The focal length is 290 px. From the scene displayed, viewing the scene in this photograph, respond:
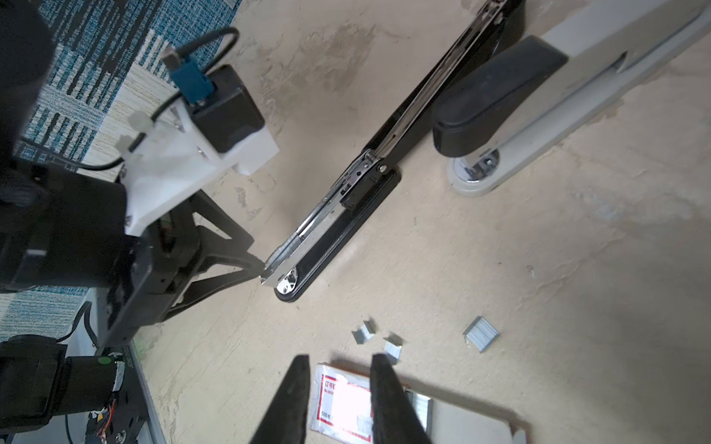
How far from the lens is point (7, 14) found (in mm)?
85

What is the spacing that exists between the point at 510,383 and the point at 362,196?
0.15 meters

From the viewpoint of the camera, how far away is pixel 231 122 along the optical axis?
146mm

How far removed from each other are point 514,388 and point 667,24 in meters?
0.19

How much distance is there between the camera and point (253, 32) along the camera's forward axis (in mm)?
488

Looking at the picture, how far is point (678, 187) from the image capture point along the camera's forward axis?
15.0 centimetres

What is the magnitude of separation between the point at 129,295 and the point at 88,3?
2.009 ft

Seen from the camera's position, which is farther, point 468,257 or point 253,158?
point 468,257

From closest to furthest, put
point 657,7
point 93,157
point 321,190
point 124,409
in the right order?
point 657,7, point 321,190, point 124,409, point 93,157

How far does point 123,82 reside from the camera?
0.53 metres

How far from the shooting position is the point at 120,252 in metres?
0.15

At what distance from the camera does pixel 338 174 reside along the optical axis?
27.8 cm

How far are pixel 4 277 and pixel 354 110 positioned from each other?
263 mm

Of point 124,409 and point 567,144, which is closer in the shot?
point 567,144

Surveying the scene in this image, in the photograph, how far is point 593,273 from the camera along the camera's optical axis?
15.9 cm

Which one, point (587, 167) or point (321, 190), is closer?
point (587, 167)

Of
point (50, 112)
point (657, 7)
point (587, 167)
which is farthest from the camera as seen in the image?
point (50, 112)

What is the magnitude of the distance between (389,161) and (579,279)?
13.6cm

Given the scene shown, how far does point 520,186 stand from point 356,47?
0.755ft

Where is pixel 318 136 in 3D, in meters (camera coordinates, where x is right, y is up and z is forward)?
(-0.042, 0.088, 0.311)

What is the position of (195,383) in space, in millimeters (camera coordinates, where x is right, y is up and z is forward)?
(-174, -163, 311)

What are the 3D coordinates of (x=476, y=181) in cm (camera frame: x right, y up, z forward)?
(8.1, 2.6, 19.9)

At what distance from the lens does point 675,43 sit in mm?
162
